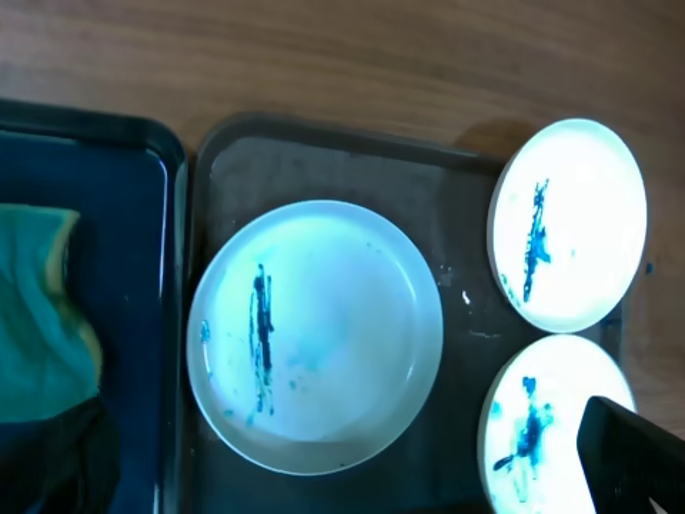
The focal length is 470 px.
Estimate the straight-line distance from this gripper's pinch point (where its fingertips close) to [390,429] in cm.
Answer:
27.0

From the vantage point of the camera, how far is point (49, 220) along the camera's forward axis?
0.805 feet

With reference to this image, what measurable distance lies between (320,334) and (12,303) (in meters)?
0.185

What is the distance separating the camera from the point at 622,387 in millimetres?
439

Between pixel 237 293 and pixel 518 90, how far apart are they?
1.006ft

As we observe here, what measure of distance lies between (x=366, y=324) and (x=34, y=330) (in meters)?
0.209

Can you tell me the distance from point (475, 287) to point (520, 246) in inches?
2.16

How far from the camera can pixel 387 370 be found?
35.6 cm

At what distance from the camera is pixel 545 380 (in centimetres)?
41.4

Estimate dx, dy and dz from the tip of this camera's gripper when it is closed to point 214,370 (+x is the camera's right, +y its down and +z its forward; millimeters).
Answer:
(-84, 41, 210)

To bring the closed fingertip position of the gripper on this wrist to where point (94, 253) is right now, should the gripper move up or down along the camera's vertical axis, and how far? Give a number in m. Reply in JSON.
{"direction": "up", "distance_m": 0.036}

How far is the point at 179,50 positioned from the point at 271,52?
0.063 metres

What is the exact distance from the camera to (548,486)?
41.1cm

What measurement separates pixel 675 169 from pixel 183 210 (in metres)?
0.517

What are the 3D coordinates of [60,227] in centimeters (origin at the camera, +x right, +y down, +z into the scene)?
(-15.2, -1.6, 25.0)

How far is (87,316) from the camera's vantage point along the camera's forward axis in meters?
0.277

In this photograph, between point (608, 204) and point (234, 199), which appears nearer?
point (234, 199)

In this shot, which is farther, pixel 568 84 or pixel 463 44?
pixel 568 84

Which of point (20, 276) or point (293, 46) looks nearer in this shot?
point (20, 276)

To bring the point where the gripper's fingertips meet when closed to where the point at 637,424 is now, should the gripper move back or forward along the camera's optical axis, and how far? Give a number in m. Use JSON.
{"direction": "back", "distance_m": 0.018}

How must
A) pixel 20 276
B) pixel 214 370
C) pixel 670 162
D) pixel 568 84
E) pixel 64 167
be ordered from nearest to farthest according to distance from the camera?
pixel 20 276
pixel 64 167
pixel 214 370
pixel 568 84
pixel 670 162

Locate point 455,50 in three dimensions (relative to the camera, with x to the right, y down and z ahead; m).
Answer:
(0.096, -0.174, 0.389)

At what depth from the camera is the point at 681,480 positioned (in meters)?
0.066

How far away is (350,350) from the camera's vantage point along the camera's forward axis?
1.129 feet

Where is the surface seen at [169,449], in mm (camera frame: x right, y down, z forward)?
(-109, 121, 291)

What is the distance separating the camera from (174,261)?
29.6 cm

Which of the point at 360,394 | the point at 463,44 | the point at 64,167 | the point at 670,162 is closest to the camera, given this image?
the point at 64,167
